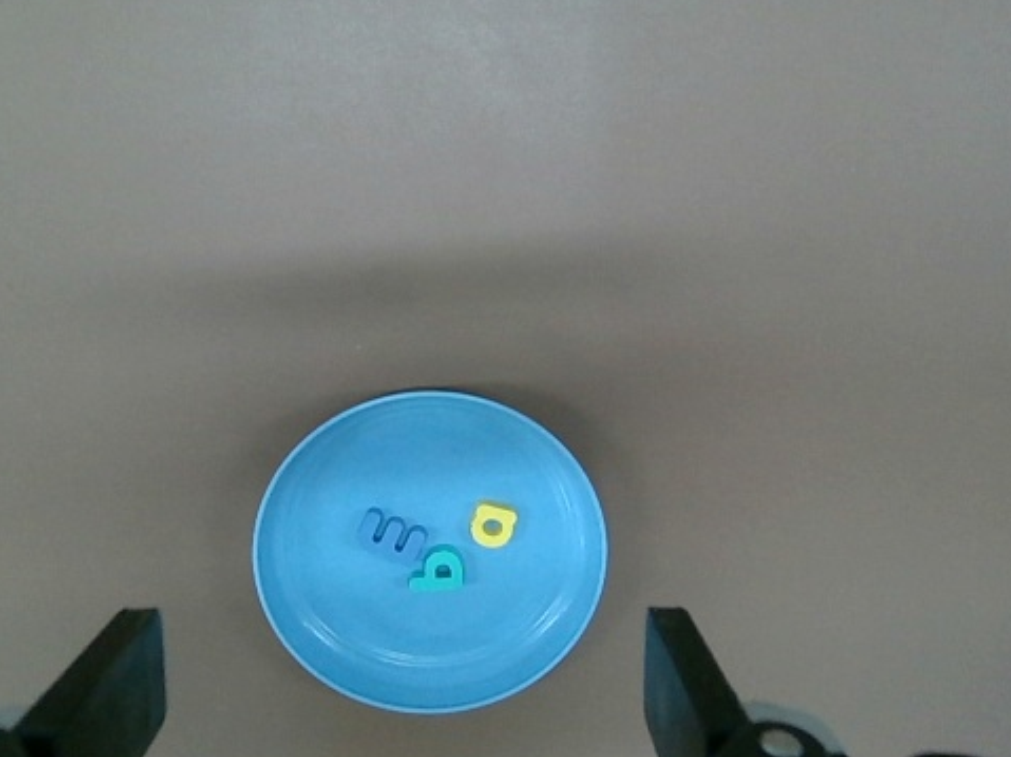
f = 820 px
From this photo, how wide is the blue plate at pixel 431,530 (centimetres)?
19.8 cm
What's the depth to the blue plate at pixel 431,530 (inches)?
18.6 in
